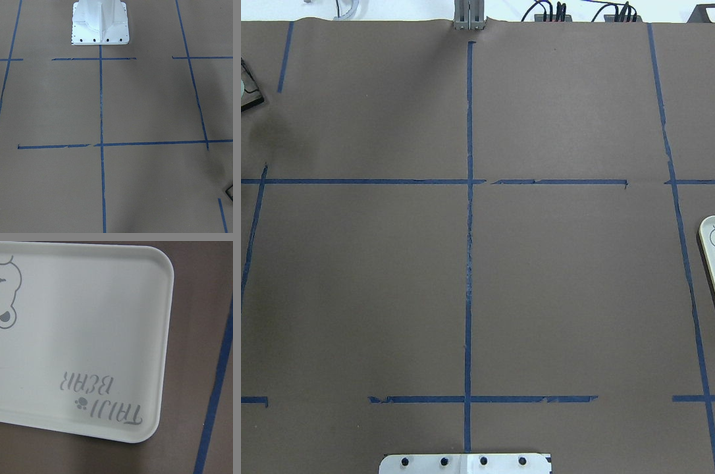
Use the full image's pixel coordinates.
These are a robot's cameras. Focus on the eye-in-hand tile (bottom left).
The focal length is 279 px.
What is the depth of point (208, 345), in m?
0.311
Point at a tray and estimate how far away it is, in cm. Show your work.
Pixel: (51, 338)
Edges: (42, 428), (50, 243)
Size in the image = √((50 − 42)² + (428 − 243)²) = 185 px
True size ≈ 22.5 cm
Depth = focal length × true size ÷ size in the image = 279 × 22.5 ÷ 185 = 33.9 cm
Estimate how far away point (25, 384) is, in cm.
35.5
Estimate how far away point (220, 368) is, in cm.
31.2
